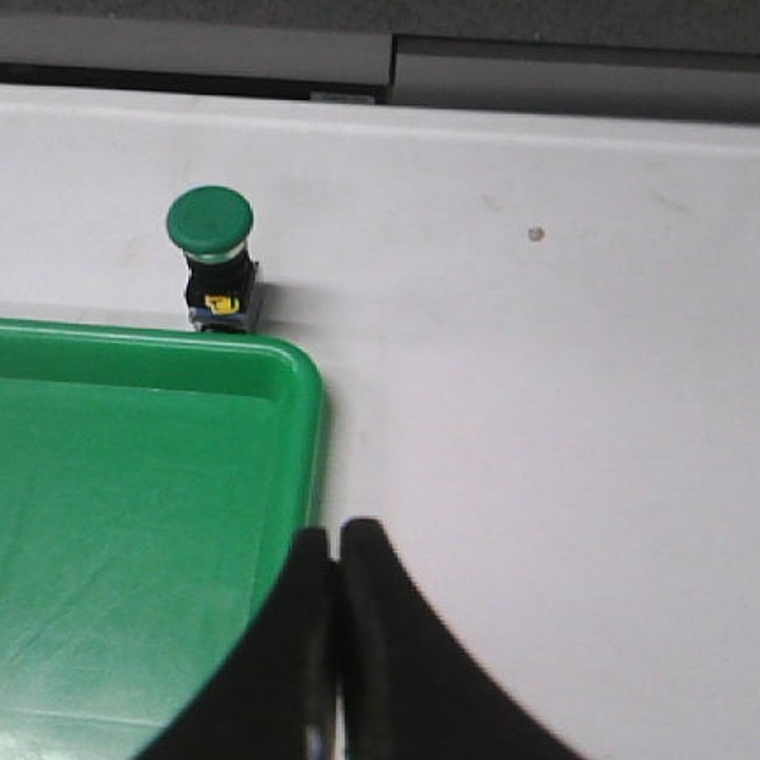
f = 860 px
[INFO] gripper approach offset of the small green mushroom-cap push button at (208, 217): 276 mm
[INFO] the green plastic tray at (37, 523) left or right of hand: left
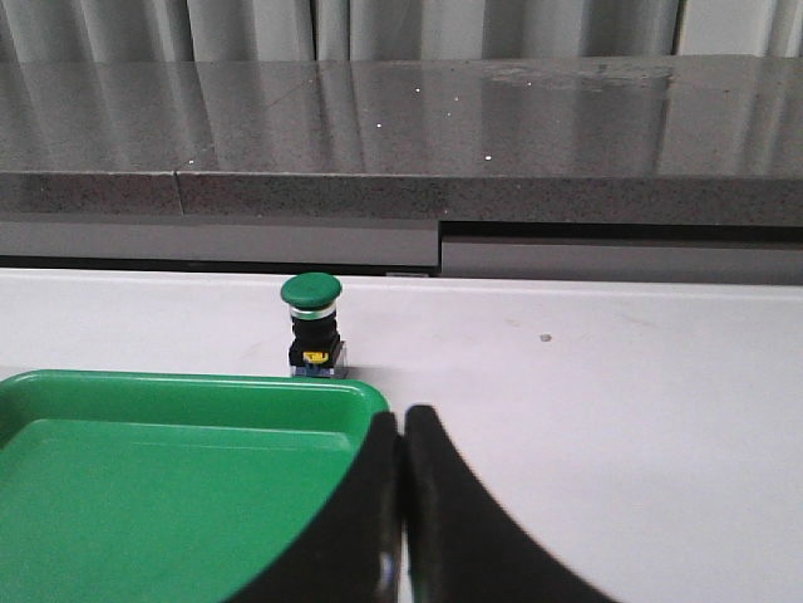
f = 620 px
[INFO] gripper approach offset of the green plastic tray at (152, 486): 184 mm
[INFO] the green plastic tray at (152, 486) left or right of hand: left
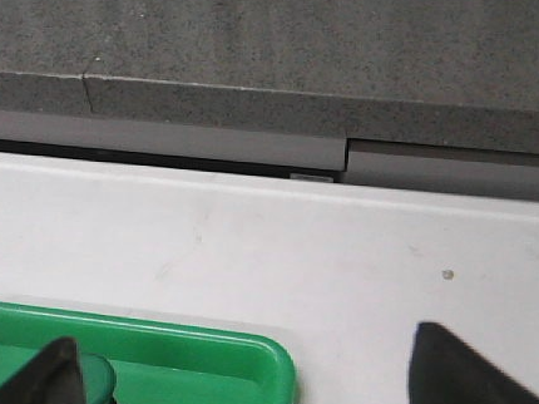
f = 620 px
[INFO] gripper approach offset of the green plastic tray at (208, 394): 239 mm
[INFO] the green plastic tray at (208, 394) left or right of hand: left
